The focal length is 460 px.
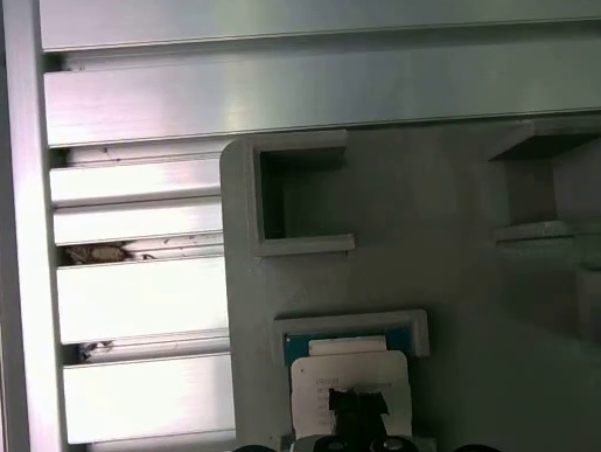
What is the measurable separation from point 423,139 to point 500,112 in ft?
0.122

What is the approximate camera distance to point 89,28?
0.643 ft

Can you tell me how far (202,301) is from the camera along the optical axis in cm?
18.9

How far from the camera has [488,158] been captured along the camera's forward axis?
0.599 ft

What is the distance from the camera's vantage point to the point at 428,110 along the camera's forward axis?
0.191m

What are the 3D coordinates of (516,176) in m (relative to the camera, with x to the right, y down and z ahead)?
(0.088, -0.020, 0.183)

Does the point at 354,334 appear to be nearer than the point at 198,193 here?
Yes

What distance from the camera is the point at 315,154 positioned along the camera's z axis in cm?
15.7

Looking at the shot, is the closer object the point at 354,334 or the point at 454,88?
the point at 354,334

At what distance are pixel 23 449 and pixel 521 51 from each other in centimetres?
26.2

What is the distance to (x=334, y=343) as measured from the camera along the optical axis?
6.61 inches

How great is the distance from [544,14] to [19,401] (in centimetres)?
27.1

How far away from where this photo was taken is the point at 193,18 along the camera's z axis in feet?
0.640

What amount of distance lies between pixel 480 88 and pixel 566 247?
7.5cm

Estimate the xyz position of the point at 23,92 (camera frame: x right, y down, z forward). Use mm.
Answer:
(-113, -54, 195)

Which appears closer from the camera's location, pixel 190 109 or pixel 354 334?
pixel 354 334

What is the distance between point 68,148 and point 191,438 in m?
0.129

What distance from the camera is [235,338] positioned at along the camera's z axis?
18.2 cm

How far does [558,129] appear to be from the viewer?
14.8cm

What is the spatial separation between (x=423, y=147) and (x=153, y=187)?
0.111m

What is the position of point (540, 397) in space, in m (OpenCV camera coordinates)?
(0.097, 0.070, 0.179)
